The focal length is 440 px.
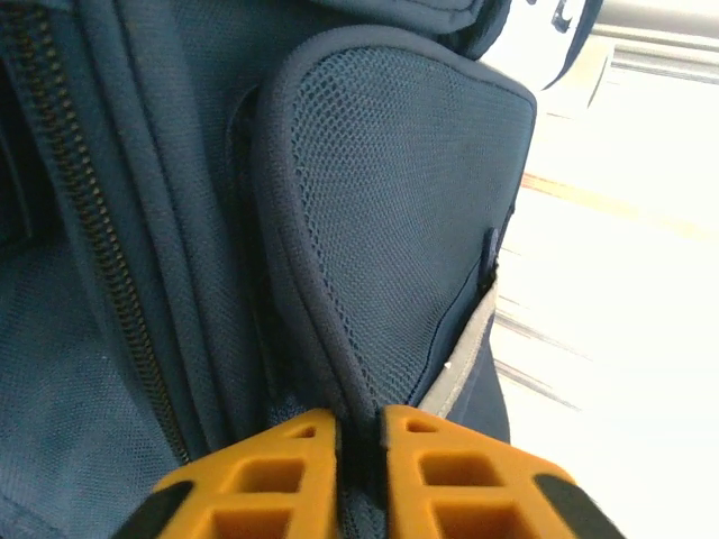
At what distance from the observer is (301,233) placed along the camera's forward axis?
0.268 ft

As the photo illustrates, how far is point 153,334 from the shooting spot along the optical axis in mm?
80

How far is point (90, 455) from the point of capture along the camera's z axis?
0.109 meters

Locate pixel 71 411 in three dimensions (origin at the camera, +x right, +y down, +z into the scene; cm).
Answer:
(-6.7, 3.4, 10.3)

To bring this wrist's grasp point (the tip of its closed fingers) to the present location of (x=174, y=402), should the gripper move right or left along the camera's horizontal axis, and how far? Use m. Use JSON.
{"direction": "left", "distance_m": 0.037}

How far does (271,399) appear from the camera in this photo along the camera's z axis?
0.322ft

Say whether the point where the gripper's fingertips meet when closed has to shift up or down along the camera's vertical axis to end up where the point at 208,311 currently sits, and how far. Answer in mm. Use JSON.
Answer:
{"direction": "up", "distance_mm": 26}

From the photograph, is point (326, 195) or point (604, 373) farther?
point (604, 373)

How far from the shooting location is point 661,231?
634mm

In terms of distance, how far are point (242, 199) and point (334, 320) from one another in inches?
1.17

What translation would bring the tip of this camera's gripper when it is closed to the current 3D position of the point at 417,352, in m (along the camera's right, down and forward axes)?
(0.018, -0.008, 0.041)

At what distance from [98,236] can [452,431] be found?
69mm

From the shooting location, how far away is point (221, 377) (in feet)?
0.284

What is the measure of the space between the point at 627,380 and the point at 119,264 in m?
0.712

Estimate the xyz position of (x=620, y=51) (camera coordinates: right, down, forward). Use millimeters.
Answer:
(425, -344, 692)

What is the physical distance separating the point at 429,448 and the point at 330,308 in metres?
0.031

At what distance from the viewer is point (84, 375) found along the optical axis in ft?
0.331

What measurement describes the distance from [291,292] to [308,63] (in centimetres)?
4.3

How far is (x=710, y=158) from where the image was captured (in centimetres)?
62.6

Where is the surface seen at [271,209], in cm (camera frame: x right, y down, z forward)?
(-1.5, -1.0, 8.0)

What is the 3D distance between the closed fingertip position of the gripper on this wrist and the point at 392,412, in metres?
0.012

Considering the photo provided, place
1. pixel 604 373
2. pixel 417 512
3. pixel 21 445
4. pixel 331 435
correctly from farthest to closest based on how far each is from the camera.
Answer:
pixel 604 373, pixel 21 445, pixel 331 435, pixel 417 512

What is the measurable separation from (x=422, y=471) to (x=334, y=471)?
1.5cm

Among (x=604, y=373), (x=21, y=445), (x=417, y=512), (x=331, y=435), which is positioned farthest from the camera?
(x=604, y=373)

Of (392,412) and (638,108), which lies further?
(638,108)

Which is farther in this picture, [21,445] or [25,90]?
[21,445]

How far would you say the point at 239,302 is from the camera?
0.285 ft
